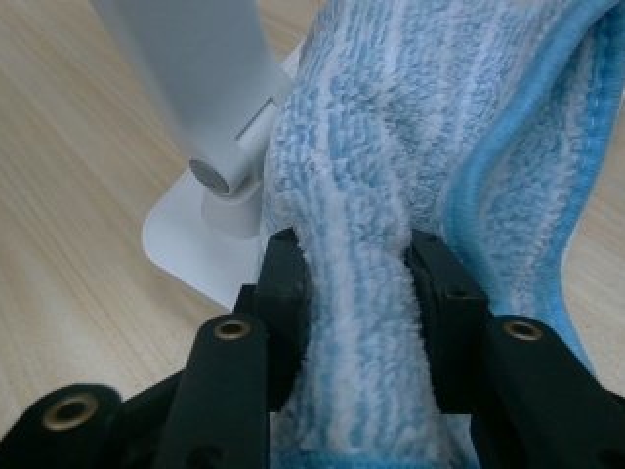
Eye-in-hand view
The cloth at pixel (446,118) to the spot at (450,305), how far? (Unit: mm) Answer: 47 millimetres
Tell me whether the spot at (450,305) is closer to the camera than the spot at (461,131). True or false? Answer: true
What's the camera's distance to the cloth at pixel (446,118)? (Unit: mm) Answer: 96 millimetres
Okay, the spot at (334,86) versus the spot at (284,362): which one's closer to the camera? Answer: the spot at (284,362)
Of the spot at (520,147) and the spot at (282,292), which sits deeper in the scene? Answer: the spot at (520,147)
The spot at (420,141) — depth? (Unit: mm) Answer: 95 millimetres
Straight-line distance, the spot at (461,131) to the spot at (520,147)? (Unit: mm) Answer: 15 millimetres
